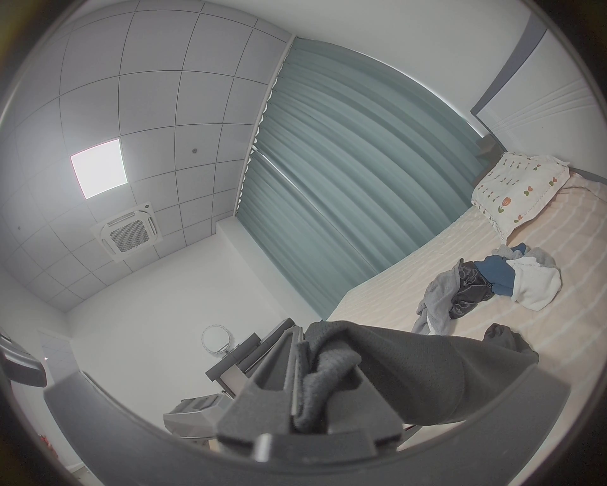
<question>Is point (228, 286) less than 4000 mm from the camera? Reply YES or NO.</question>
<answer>YES</answer>
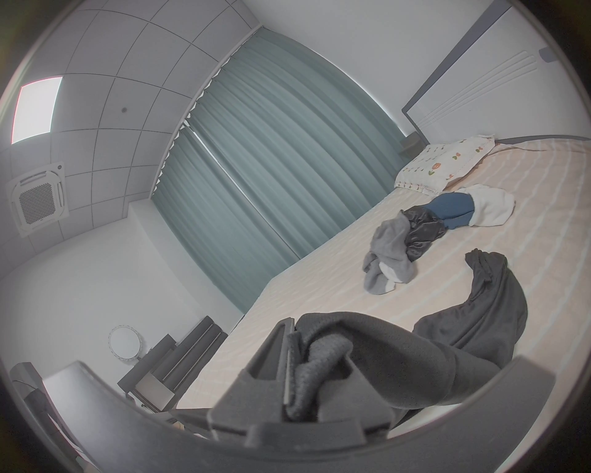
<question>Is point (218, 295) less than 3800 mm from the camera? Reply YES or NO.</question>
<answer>YES</answer>
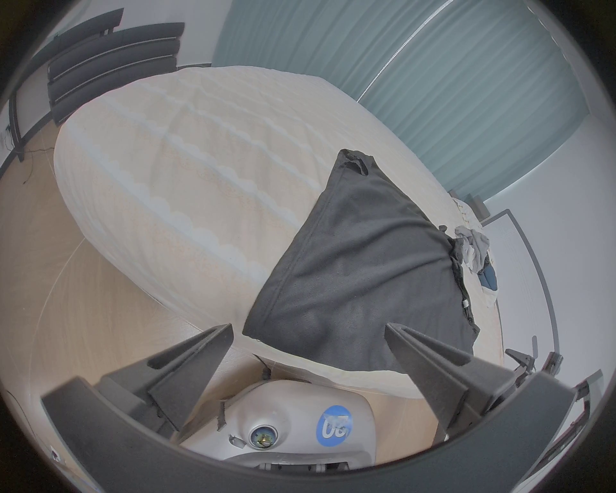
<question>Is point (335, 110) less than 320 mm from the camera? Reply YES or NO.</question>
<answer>NO</answer>
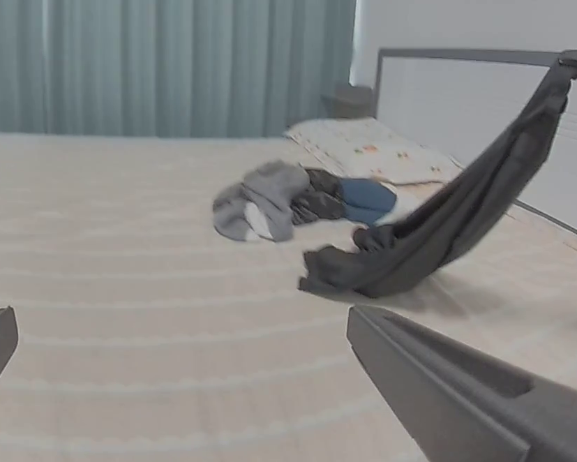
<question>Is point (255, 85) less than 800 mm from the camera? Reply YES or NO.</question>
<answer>NO</answer>
